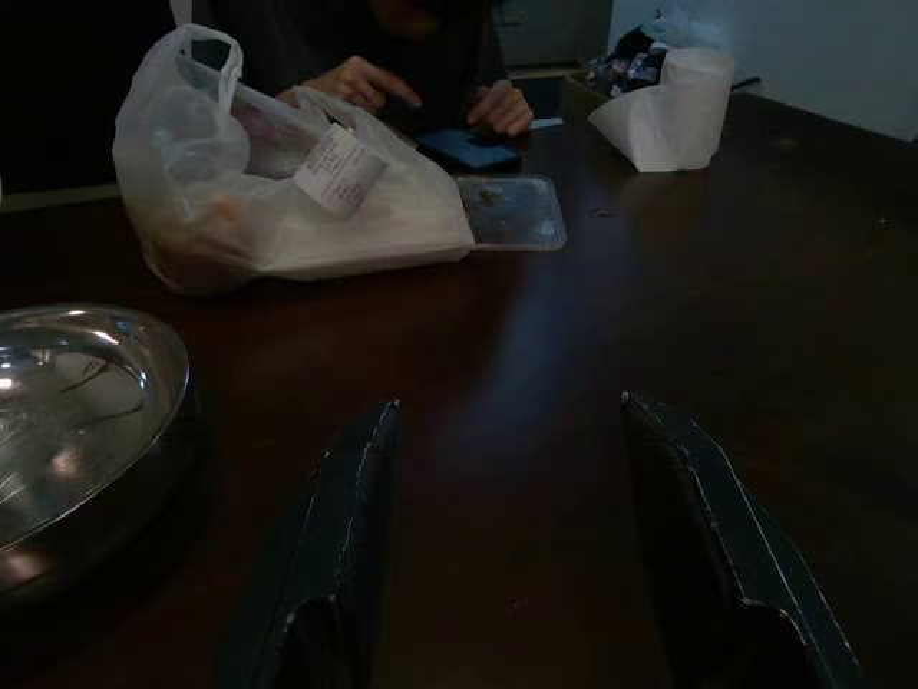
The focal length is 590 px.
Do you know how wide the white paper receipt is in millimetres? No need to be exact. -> 51 millimetres
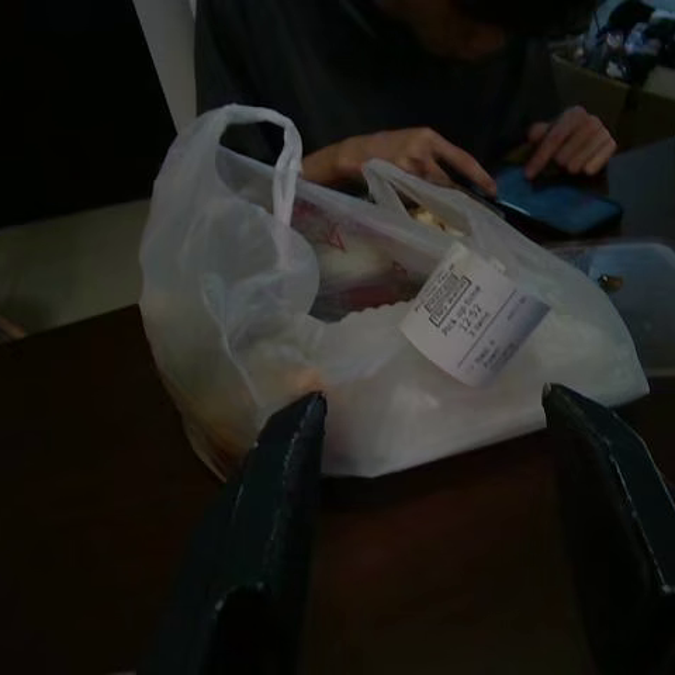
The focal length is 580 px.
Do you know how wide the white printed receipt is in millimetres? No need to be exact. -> 55 millimetres
